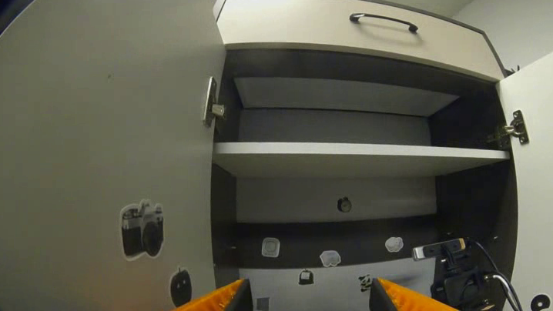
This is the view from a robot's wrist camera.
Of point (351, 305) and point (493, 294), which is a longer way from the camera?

point (351, 305)

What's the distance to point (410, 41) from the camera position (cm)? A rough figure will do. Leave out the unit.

30

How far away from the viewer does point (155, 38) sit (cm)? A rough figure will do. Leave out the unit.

13

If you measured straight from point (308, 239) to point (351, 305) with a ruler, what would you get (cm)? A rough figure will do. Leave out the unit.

22

